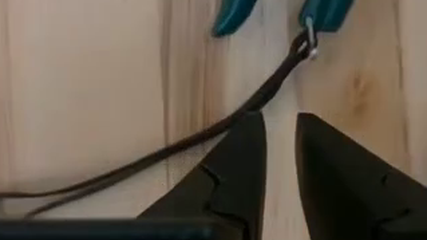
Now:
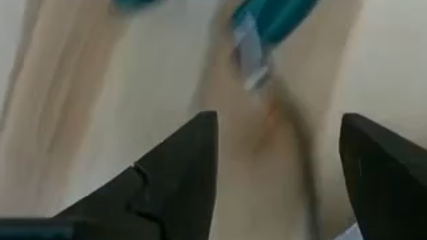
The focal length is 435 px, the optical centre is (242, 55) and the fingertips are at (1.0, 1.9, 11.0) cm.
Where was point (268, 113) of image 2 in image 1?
[354, 83]
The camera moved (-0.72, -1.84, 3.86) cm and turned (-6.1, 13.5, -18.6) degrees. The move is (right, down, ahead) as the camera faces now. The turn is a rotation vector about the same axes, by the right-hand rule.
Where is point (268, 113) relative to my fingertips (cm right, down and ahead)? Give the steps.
Same point in image 1: (354, 83)
Lens distortion: small
Without the rotation = (354, 83) rotated by (6.1, -13.5, 18.6) degrees = (244, 54)
Parallax in y = 54 − 113 = -59 px
Pixels from centre = 54 − 55 = -1 px
Depth = (focal length × move down − pixels from centre × move ahead) ÷ parallax = (435 × (-1.84) − (-1) × 3.86) ÷ (-59) = (-800.4 − (-3.86)) ÷ (-59) = -796.54 ÷ (-59) = 13.5 cm
Right of the camera = (x − centre x) × depth ÷ focal length = (268 − 242) × 13.5 ÷ 435 = 0.8 cm
Down from the camera = (y − centre y) × depth ÷ focal length = (113 − 55) × 13.5 ÷ 435 = 1.8 cm
Offset = (right, down, depth) − fingertips = (0.8, 1.8, 13.5) − (1.0, 1.9, 11.0) = (-0.2, -0.1, 2.5) cm
If I closed now, would that point be between the fingertips? no
